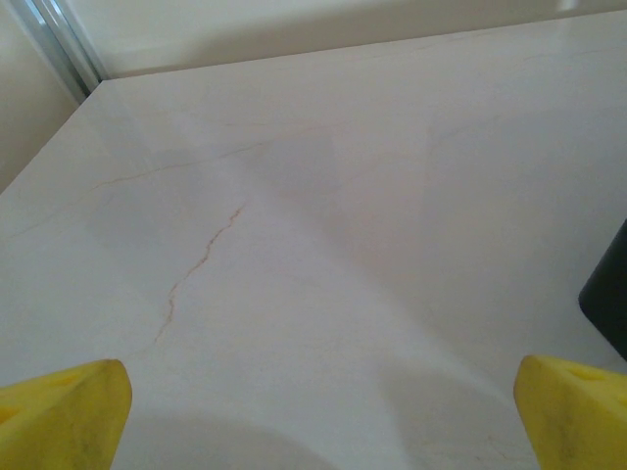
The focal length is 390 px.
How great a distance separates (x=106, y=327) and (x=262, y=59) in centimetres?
30.9

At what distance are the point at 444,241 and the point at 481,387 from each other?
0.076 metres

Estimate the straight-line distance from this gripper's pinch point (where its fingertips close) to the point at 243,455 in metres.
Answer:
0.081

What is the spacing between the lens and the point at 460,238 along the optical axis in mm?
201

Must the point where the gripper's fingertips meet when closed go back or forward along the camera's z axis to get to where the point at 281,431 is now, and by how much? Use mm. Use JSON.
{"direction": "forward", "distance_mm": 59}

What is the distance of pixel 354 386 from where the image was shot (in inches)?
6.29

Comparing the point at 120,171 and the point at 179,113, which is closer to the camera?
the point at 120,171

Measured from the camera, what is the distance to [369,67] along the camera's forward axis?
34.7 centimetres

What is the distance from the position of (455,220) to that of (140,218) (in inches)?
7.80

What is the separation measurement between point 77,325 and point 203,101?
0.231 m

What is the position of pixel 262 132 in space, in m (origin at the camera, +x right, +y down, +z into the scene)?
(-0.041, -0.080, 0.302)

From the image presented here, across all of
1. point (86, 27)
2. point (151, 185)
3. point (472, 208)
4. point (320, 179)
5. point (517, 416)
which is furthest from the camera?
point (86, 27)

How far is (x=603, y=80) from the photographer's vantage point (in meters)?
0.274

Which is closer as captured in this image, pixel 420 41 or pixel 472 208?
pixel 472 208

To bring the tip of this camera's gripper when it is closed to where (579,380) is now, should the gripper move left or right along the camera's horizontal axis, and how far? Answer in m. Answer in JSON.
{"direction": "right", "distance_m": 0.051}

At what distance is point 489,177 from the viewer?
0.746 feet

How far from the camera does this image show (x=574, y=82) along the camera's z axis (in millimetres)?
278

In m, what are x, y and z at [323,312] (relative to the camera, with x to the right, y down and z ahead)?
(0.005, 0.038, 0.186)

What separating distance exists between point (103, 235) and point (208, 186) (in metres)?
0.075

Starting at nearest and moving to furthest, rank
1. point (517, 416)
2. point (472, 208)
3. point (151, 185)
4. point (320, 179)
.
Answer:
point (517, 416)
point (472, 208)
point (320, 179)
point (151, 185)

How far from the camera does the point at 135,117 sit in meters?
0.357

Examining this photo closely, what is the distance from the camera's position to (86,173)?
0.306 m

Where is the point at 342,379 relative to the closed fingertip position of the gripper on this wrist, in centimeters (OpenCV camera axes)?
(1.0, 2.6, 6.9)

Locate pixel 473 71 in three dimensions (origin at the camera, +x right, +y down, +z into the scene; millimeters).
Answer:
(130, -132, 311)

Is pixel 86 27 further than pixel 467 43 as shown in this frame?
Yes

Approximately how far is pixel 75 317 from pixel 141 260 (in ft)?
0.149

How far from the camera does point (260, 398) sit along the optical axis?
0.535 feet
